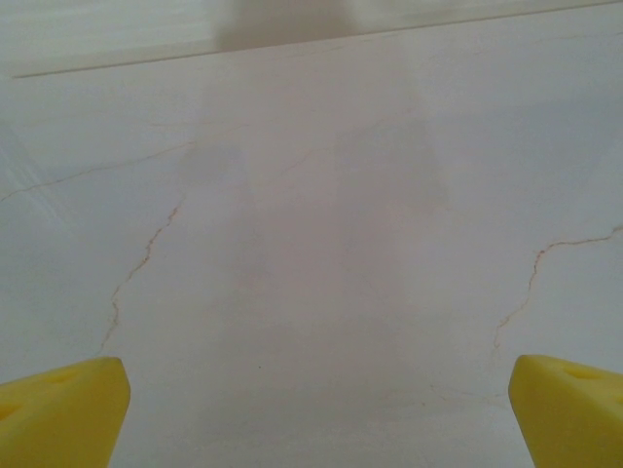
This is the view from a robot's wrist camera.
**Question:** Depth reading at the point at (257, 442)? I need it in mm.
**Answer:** 149 millimeters

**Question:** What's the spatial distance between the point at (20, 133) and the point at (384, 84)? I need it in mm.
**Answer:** 308 millimeters

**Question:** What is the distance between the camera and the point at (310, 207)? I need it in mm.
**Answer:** 233 millimeters

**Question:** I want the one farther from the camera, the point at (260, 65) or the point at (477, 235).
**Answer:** the point at (260, 65)

